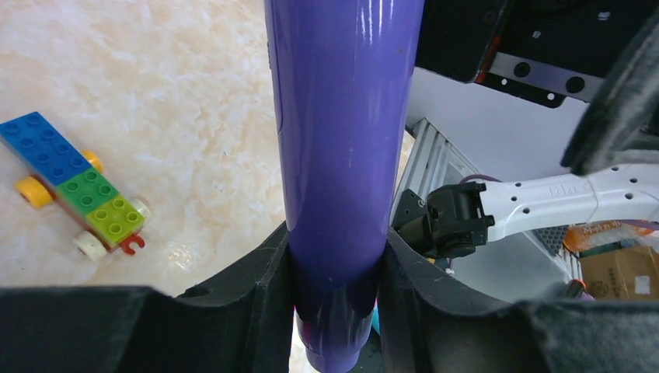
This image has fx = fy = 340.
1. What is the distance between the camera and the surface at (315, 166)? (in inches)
3.2 inches.
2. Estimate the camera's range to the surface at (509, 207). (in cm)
About 40.3 centimetres.
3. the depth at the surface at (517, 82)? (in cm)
Approximately 14.0 centimetres.
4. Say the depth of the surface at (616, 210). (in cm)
It's about 36.9 centimetres away.
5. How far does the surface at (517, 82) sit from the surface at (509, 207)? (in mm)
About 303 millimetres, straight-line.
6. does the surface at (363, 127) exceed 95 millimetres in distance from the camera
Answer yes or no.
No
